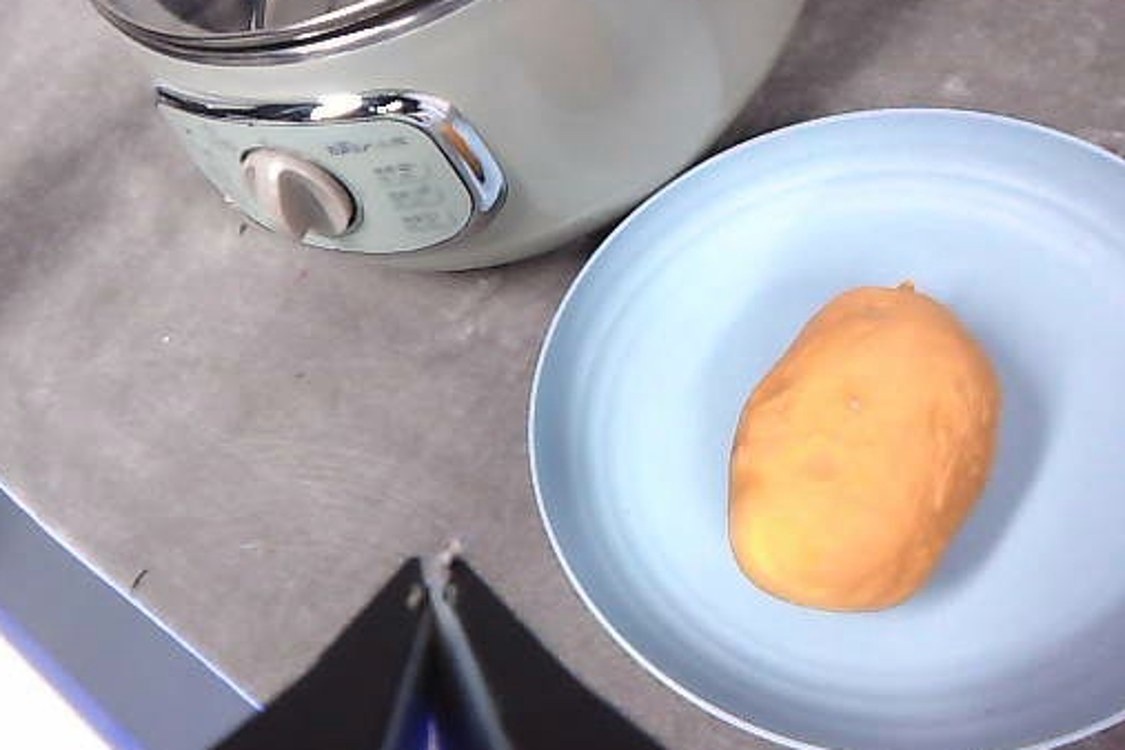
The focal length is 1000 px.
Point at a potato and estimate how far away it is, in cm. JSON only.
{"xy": [864, 447], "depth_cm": 24.9}
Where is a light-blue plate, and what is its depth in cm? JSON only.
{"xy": [1001, 214], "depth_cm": 31.1}
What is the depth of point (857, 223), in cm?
33.0
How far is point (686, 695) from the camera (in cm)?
27.6
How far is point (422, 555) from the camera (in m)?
0.346
